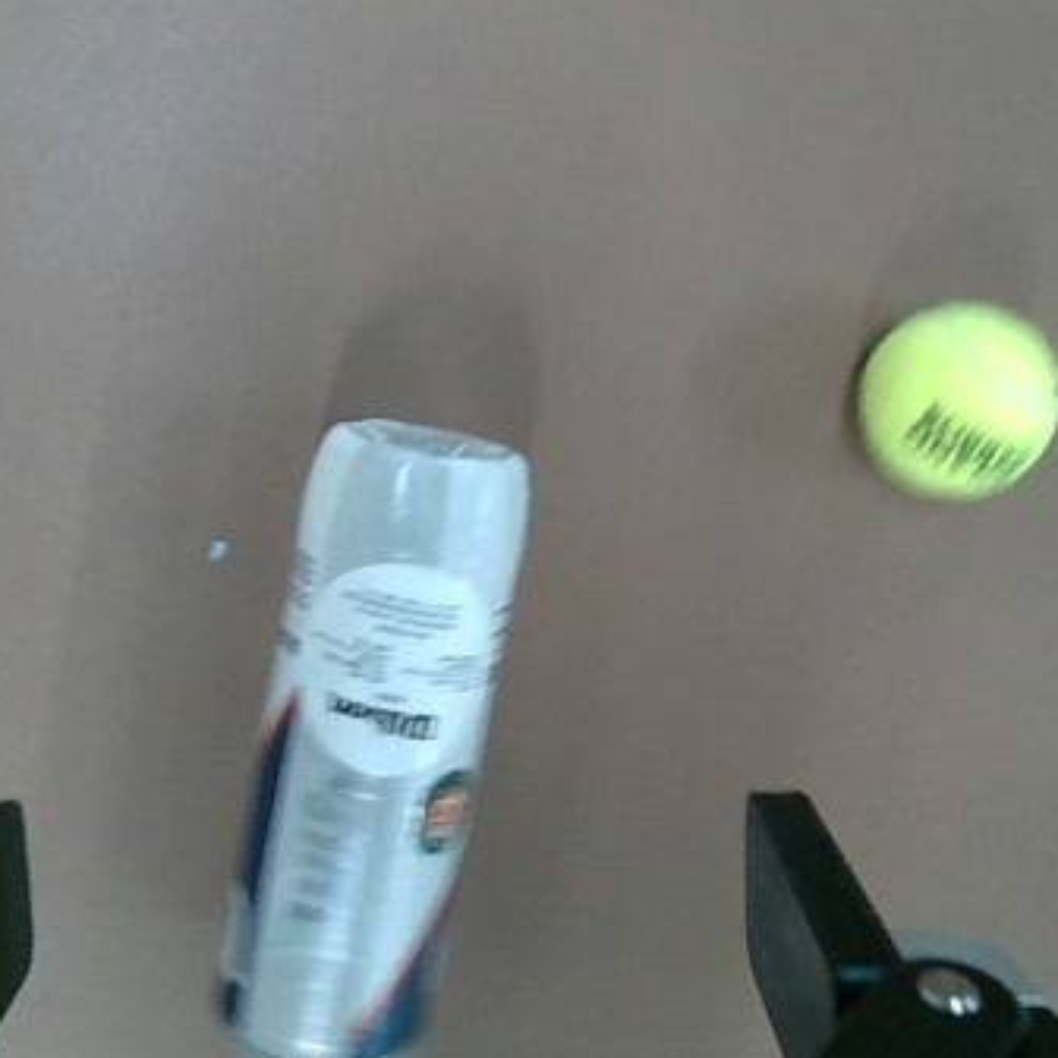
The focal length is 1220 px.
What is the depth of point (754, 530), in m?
0.476
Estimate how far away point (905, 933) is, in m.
0.514
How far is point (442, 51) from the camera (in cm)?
42.9
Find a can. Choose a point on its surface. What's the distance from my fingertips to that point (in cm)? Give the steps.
Where the fingertips would meet: pixel (390, 820), depth: about 16.4 cm
Can: pixel (410, 536), depth: about 38.3 cm
Forward = object depth - fingertip depth = 38.3 - 16.4 = 21.9 cm
Right of the fingertips: about -0.8 cm
Down from the fingertips: about -0.9 cm
Straight-line distance = sqrt(forward^2 + right^2 + down^2) = sqrt(21.9^2 + (-0.8)^2 + (-0.9)^2) = 21.9 cm
